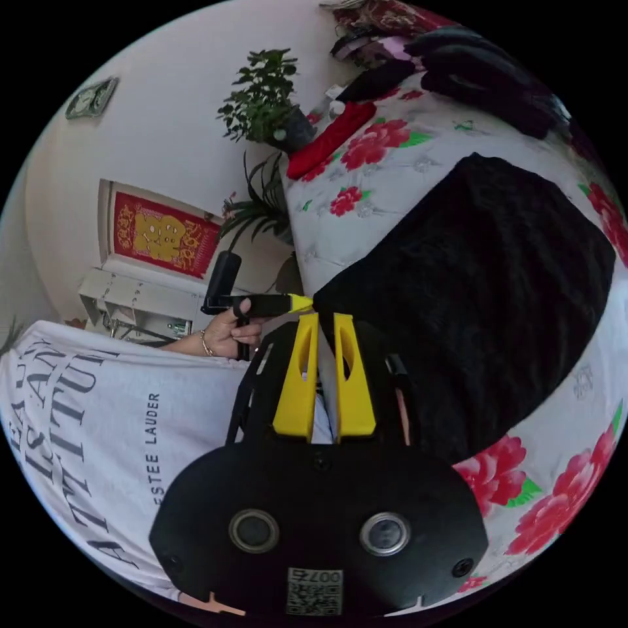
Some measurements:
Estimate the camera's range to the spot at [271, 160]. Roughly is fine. From the viewpoint of this photo, the spot at [271, 160] is 75 centimeters away.
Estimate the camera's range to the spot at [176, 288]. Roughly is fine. From the viewpoint of this photo, the spot at [176, 288] is 143 centimeters away.
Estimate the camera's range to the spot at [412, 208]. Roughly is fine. From the viewpoint of this photo, the spot at [412, 208] is 21 centimeters away.
